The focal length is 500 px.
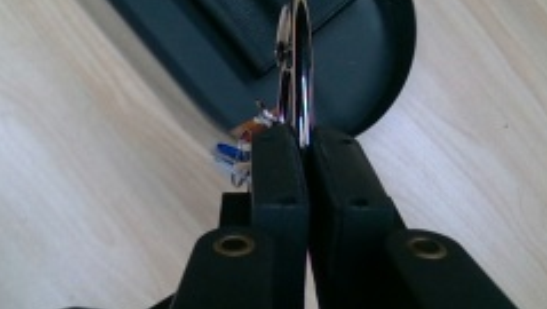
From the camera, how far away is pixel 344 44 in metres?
0.334

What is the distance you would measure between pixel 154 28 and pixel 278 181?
253 mm

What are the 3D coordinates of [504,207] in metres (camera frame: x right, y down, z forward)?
(0.162, 0.037, 0.354)

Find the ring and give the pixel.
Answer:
(298, 67)

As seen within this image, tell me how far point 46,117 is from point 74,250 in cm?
8.4

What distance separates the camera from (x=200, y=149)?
318 mm

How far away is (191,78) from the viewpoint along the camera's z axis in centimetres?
31.7

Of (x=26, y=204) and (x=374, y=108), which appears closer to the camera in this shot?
(x=26, y=204)

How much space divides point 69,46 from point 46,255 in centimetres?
12.9

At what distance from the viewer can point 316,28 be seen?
1.071 ft

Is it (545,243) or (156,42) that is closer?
(156,42)

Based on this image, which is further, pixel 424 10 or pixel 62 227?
pixel 424 10

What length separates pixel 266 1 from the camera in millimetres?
325

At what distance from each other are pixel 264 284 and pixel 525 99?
348mm

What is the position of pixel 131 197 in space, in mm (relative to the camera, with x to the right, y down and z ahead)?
(-89, 27, 310)

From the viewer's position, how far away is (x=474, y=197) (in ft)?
1.148

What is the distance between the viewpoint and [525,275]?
35.6 cm

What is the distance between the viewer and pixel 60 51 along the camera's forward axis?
30.4 centimetres
